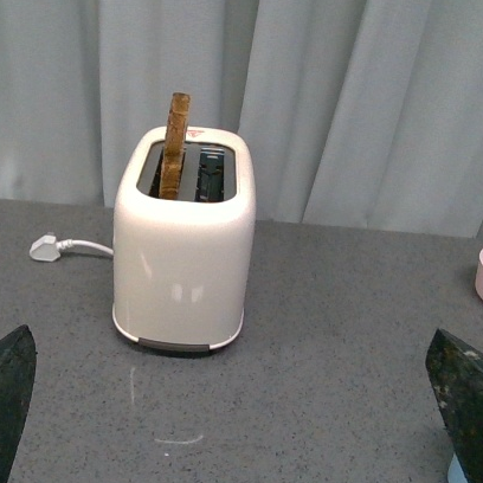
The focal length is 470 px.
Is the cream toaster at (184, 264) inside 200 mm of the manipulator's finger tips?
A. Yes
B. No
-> B
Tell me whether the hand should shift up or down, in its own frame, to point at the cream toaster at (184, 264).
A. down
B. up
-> A
